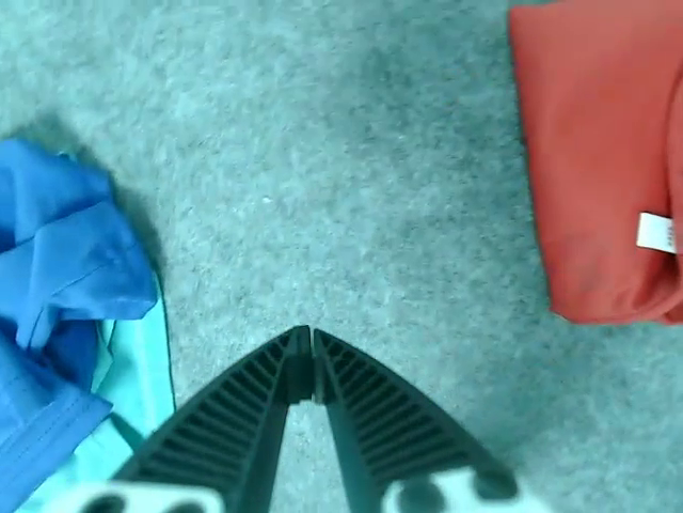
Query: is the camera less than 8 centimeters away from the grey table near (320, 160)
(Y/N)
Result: N
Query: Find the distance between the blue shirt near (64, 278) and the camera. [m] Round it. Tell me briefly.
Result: The blue shirt near (64, 278) is at a depth of 0.16 meters.
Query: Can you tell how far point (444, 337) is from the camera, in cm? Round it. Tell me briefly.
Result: Point (444, 337) appears at a camera distance of 20 centimeters.
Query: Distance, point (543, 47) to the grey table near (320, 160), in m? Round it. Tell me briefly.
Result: Taking depth into account, point (543, 47) and the grey table near (320, 160) are 0.09 meters apart.
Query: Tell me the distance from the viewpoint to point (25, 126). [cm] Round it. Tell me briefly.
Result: Point (25, 126) is at a depth of 19 centimeters.
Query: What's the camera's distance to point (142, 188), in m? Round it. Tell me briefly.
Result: From where the picture was taken, point (142, 188) is about 0.19 meters away.
